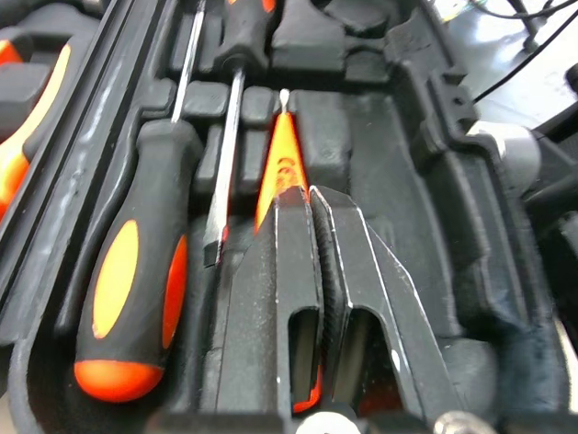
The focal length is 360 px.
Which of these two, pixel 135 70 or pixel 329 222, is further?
pixel 135 70

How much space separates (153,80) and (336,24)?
3.69 inches

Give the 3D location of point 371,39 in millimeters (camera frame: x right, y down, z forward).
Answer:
(44, -95, 193)

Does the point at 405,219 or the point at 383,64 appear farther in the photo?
the point at 383,64

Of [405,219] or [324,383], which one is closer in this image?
[324,383]

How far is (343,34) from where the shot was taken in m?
0.175

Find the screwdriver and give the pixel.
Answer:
(132, 274)

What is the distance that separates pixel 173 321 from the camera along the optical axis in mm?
102

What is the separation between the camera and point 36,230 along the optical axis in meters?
0.103

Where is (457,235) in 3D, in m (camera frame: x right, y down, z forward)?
(0.060, 0.007, 0.128)

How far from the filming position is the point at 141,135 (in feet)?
0.428

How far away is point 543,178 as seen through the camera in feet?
0.936

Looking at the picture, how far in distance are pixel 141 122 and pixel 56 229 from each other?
55 millimetres

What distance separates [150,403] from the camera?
10.2cm

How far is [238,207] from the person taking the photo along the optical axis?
0.136 metres

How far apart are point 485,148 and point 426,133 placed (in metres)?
0.023

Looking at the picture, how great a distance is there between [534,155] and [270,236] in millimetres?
304

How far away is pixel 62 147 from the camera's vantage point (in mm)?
119
